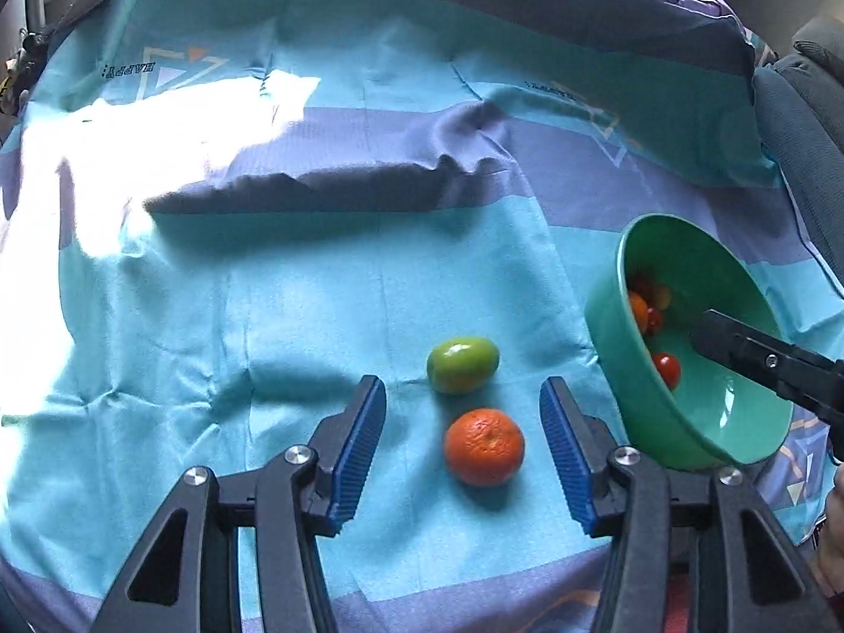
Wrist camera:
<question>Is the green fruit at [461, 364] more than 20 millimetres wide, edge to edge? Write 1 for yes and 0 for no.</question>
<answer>1</answer>
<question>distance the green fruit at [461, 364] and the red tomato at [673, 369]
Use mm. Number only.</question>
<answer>164</answer>
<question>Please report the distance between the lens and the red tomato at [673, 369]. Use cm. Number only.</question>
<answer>23.8</answer>
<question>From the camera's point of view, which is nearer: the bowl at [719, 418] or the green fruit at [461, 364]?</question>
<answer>green fruit</answer>
